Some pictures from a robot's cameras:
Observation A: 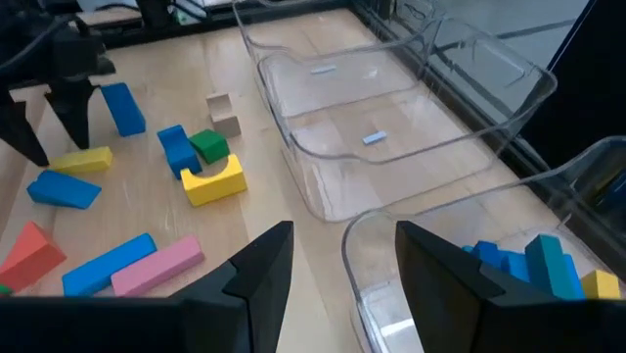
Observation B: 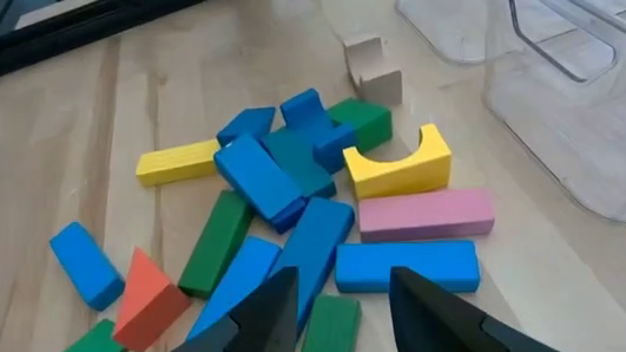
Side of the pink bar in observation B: right.
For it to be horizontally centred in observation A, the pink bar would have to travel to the right.
